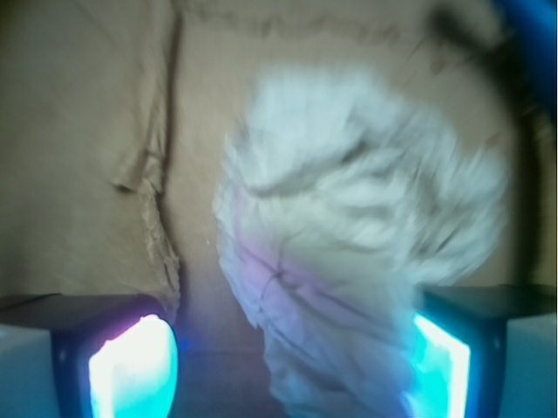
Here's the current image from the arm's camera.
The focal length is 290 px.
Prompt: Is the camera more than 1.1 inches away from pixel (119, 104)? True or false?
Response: true

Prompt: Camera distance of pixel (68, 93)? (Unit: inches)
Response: 2.8 inches

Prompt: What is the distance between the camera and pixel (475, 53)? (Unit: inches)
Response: 3.0 inches

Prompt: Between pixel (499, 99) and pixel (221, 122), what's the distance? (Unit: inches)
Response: 3.1 inches

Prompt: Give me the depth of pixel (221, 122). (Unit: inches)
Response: 2.9 inches

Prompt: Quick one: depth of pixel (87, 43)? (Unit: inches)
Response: 2.8 inches

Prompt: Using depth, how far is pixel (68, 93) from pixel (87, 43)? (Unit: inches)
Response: 0.6 inches

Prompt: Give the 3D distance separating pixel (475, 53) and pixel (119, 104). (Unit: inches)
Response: 4.0 inches

